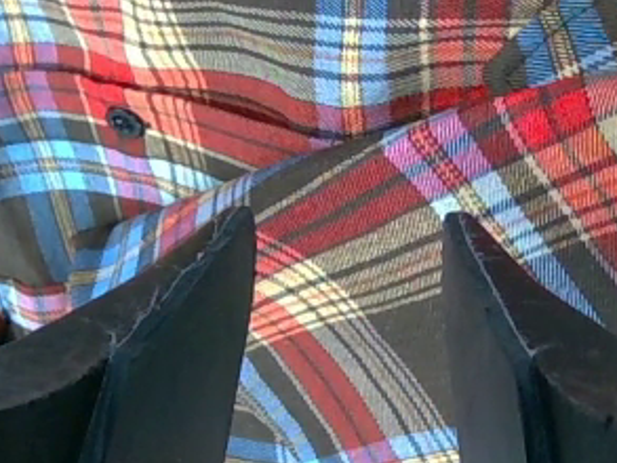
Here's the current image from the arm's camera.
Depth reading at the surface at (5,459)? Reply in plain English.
The camera's distance to the surface at (5,459) comes out to 0.057 metres.
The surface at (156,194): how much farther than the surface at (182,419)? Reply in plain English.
Measured from the camera, the surface at (156,194) sits behind the surface at (182,419) by 0.171 metres.
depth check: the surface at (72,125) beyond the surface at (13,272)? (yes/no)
no
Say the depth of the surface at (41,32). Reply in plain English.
The surface at (41,32) is at a depth of 0.254 metres.
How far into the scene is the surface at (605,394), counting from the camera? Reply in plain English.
From where the picture was taken, the surface at (605,394) is about 0.071 metres away.
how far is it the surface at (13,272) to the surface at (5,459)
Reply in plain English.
The direct distance between the surface at (13,272) and the surface at (5,459) works out to 0.269 metres.
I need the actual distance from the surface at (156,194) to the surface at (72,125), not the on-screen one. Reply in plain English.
The actual distance between the surface at (156,194) and the surface at (72,125) is close to 0.035 metres.
